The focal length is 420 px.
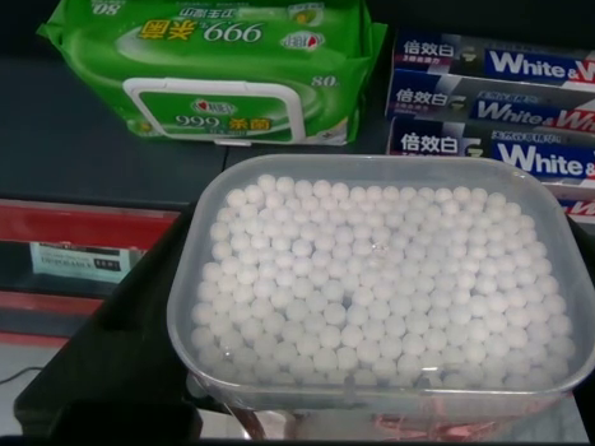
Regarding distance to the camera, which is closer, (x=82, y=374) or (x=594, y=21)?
(x=82, y=374)

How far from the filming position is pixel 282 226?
0.317 ft

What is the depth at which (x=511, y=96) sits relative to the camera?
0.30 metres

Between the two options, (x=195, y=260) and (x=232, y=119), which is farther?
(x=232, y=119)

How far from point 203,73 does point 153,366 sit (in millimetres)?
227

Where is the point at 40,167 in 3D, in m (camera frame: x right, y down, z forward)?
(-0.210, -0.045, 0.359)

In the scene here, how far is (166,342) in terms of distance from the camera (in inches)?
3.14

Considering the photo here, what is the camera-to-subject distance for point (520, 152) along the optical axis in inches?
10.35

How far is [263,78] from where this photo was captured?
0.26 meters

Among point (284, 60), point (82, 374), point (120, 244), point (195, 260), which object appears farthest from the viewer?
point (120, 244)

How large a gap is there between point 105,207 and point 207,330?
293mm

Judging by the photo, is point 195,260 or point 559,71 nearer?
point 195,260

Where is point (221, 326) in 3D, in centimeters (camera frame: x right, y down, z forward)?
(-1.5, 2.1, 8.5)

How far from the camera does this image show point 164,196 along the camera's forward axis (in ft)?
1.11

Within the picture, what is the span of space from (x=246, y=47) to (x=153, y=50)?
0.06m

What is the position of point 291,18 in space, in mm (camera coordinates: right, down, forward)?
(-4, -128, 263)

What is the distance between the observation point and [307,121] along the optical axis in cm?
30.1

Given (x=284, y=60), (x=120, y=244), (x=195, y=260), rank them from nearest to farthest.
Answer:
1. (x=195, y=260)
2. (x=284, y=60)
3. (x=120, y=244)

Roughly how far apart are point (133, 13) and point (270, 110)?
0.341 ft

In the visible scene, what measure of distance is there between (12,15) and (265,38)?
0.24m

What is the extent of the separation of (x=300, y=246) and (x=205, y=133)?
9.85 inches

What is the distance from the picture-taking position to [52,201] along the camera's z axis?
351mm

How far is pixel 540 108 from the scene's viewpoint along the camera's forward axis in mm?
305
